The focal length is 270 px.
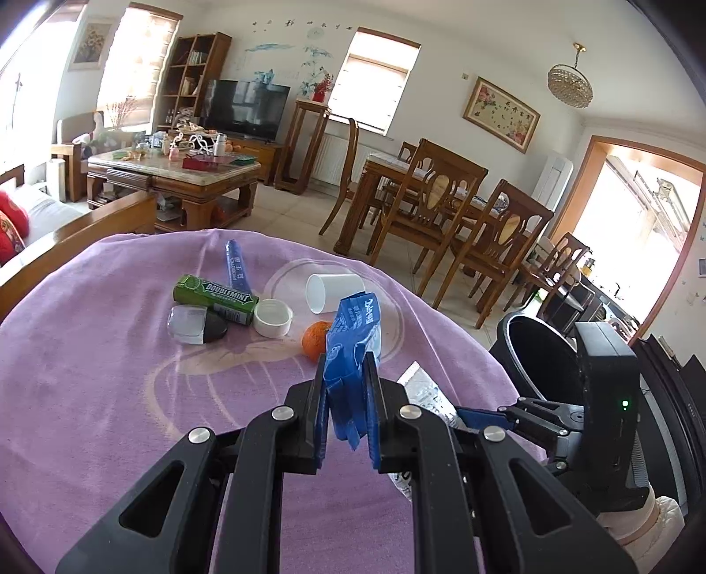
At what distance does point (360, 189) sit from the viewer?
176.0cm

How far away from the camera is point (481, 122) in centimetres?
253.9

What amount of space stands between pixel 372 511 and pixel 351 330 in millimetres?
123

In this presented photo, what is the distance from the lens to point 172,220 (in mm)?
1489

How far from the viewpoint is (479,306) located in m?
2.029

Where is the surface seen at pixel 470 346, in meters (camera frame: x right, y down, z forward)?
(0.149, 0.062, 0.303)

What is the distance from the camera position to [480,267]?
1.661 m

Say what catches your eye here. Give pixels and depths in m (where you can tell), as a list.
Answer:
- blue tube (237,265): 0.273 m
- blue wet-wipe pack (354,339): 0.107 m
- white lid (274,317): 0.243 m
- tipped white cup (336,292)
- black trash bin (542,358): 0.435 m
- green Doublemint box (215,298): 0.215 m

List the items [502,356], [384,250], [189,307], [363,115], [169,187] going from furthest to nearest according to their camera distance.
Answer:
[363,115], [384,250], [169,187], [502,356], [189,307]

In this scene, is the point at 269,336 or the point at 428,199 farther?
the point at 428,199

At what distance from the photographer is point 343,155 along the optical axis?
297.2 cm

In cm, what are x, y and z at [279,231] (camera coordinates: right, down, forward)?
(-52.4, -48.8, 200.8)

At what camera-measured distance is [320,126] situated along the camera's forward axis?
100.80 inches

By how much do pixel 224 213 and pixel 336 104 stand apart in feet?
7.115

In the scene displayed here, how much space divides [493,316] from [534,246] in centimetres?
151.5

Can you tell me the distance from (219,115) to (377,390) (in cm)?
380.9

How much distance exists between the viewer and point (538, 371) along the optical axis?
44.2 centimetres

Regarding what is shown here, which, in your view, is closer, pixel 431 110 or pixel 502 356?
pixel 502 356
